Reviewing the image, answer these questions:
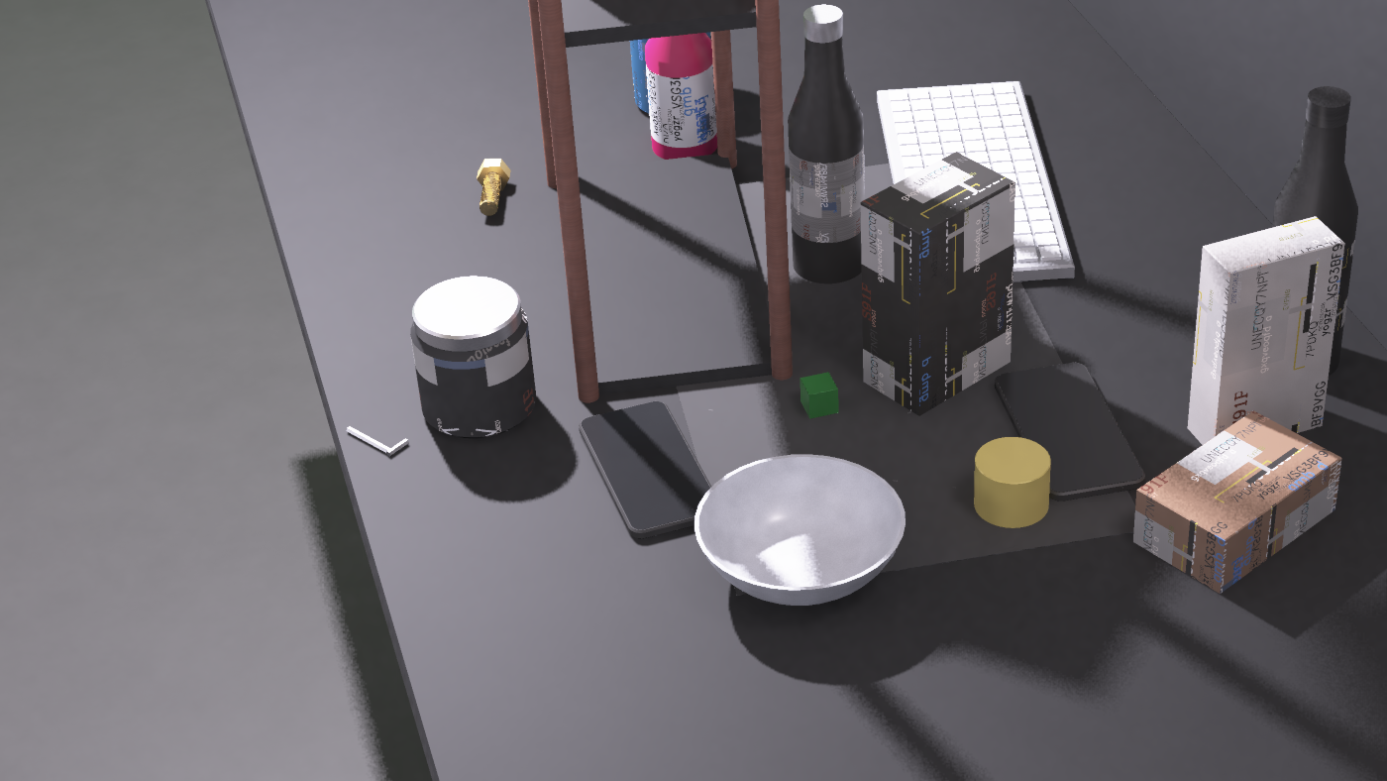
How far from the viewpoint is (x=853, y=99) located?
1934 mm

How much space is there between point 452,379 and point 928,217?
0.372 m

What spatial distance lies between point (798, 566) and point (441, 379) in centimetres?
31.2

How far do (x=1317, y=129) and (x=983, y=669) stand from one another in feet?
1.528

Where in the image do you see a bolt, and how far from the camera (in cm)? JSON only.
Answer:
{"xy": [491, 183], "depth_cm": 212.6}

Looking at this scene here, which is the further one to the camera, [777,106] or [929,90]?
[929,90]

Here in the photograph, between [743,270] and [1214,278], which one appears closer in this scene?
[1214,278]

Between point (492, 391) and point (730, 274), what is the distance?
26.3 cm

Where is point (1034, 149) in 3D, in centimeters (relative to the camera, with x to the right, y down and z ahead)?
(29.5, -20.9, 213.2)

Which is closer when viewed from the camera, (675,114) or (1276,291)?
(1276,291)

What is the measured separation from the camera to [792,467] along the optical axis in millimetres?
1762

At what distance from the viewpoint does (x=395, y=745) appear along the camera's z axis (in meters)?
2.587

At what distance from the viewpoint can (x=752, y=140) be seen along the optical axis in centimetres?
219.8

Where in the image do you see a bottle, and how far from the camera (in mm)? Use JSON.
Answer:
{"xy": [681, 95], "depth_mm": 2134}

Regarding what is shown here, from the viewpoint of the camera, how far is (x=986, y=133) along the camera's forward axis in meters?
2.152

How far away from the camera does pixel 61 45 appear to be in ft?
12.694

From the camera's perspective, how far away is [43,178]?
3.547m

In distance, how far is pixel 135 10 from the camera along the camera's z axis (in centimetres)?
395.0

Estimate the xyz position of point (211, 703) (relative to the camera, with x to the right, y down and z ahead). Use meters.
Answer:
(-0.519, 0.337, 2.654)
